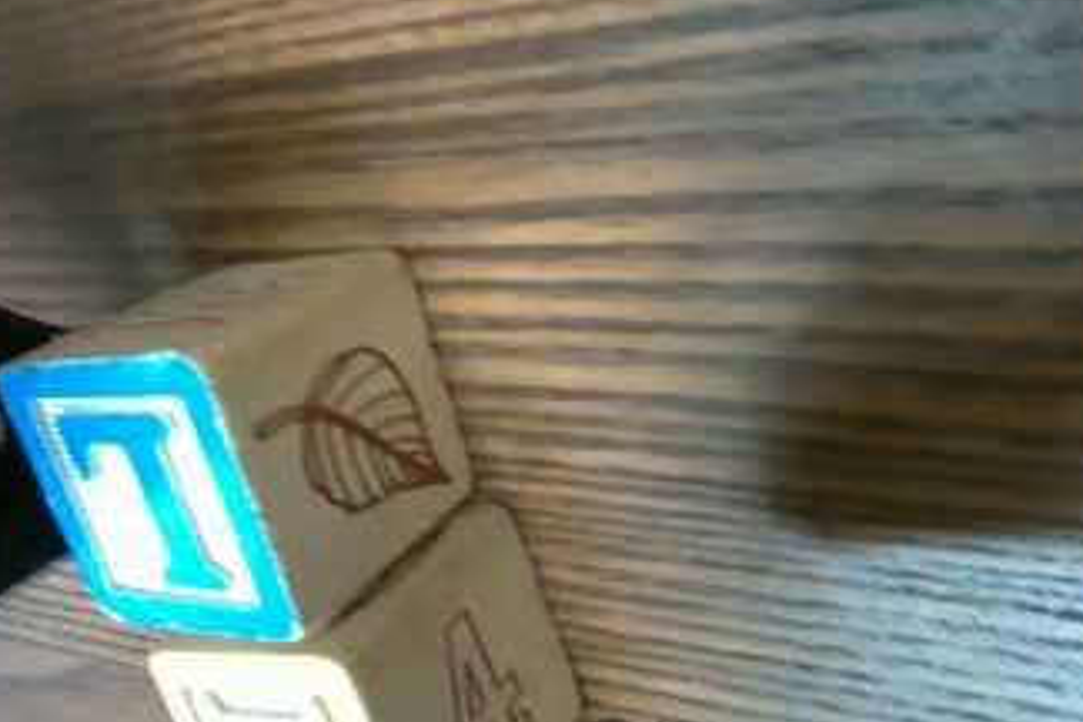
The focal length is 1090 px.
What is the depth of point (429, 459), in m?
0.12
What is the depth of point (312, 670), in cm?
10.3
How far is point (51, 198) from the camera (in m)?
0.14
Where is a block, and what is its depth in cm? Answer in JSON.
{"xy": [232, 419], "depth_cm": 9.6}
